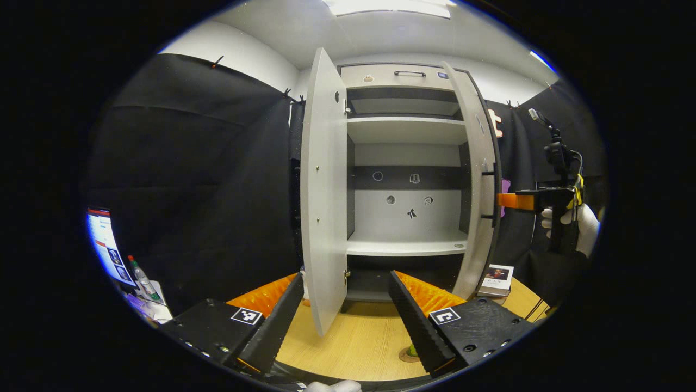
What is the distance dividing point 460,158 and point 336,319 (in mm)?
886

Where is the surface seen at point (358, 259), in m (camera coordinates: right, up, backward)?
(0.050, -0.320, -0.748)

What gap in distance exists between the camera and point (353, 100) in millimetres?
555

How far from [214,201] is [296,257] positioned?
0.732 metres

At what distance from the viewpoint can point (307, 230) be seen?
258 mm

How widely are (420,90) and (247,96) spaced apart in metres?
0.847

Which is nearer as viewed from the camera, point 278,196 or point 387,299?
point 387,299

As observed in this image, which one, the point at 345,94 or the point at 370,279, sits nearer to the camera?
the point at 345,94

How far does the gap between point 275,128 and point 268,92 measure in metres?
0.280

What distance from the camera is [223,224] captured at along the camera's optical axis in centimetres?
68.7

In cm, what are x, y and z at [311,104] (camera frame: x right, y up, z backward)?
(-5.9, 17.8, -24.8)

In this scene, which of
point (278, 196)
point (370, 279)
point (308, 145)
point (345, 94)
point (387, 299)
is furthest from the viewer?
point (278, 196)

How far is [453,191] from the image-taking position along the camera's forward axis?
66.9 cm

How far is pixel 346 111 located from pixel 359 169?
1.068 ft

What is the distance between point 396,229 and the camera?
733 mm

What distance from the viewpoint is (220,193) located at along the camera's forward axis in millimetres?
671

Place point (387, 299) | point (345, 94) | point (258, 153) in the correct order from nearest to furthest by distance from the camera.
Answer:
point (345, 94)
point (387, 299)
point (258, 153)

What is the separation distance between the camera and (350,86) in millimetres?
459

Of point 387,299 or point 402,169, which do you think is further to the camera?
point 402,169

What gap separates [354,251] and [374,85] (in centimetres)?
60.8

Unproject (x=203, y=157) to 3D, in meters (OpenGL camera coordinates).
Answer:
(-0.645, 0.209, -0.557)

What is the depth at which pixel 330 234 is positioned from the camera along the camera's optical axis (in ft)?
1.161

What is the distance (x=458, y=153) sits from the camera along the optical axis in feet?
2.126
